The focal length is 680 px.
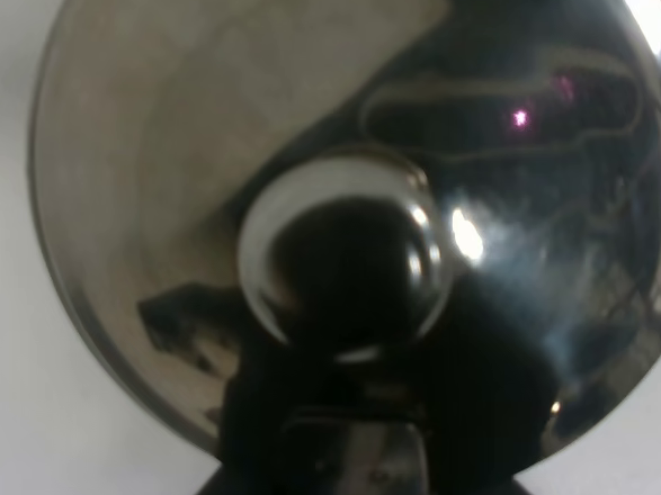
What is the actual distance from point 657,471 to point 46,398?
0.646ft

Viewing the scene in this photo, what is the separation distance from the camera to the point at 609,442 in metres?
0.22

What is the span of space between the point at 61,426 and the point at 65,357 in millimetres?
24

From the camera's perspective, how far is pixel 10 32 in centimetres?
21.0

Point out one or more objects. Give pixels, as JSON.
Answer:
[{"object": "domed lid", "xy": [176, 172]}]

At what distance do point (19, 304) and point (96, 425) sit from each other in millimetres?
47

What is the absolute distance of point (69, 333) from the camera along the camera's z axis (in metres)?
0.23

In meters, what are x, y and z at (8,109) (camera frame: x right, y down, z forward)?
(-0.100, -0.043, 0.214)

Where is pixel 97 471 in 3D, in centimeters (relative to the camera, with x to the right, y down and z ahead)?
(-7.8, 7.5, 23.2)

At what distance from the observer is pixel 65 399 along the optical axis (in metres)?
0.23

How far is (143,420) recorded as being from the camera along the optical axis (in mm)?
228

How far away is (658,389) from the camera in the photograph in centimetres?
21.3

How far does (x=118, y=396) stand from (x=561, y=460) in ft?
0.47

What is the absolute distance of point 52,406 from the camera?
0.23 metres

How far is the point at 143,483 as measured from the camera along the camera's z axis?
0.23 m
